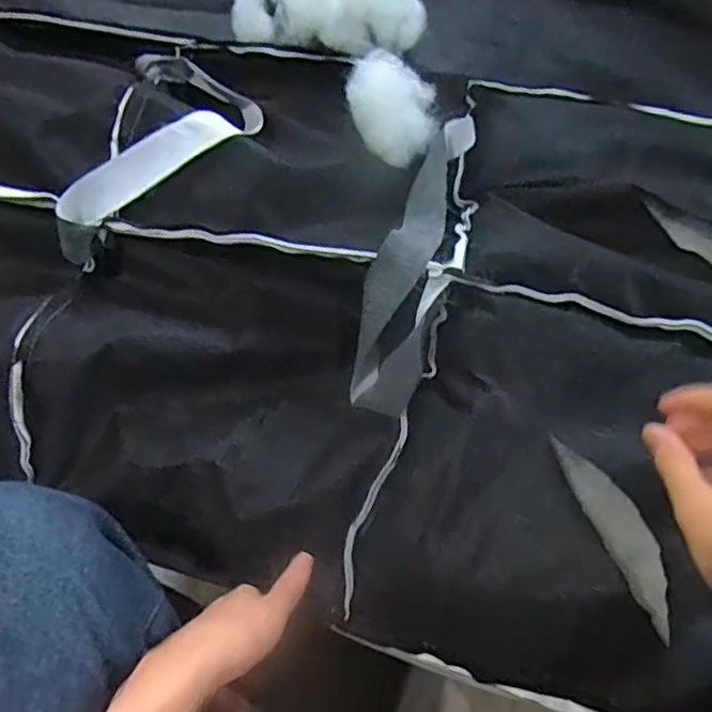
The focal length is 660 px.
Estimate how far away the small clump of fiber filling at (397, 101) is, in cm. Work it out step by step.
Edges: (391, 53), (391, 166)
Actual span ≈ 9.9 cm
Apparent span = 166 - 53 = 113 px
Depth = focal length * actual span / apparent span = 660 * 9.9 / 113 = 57.8 cm
